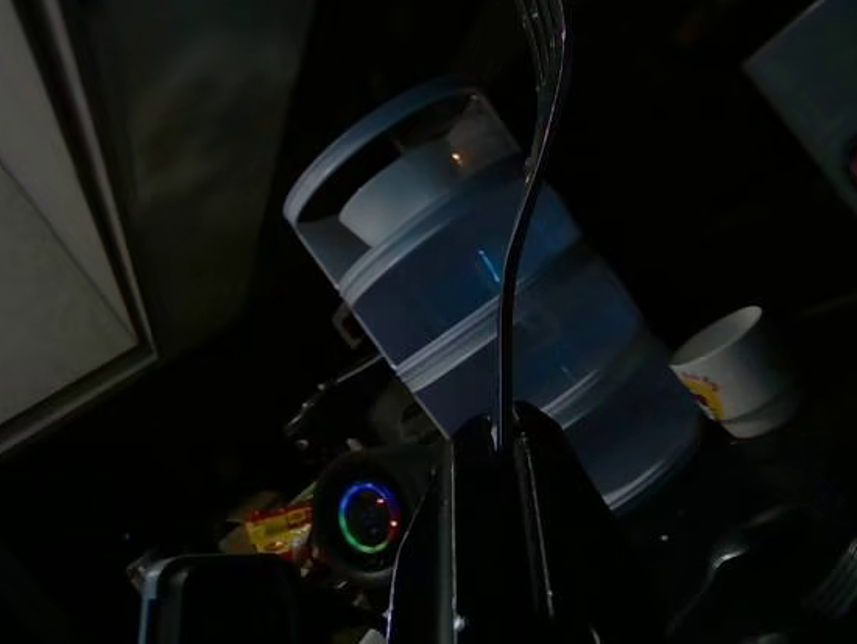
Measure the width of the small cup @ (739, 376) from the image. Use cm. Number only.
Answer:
7.3
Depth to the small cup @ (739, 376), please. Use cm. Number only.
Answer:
47.8
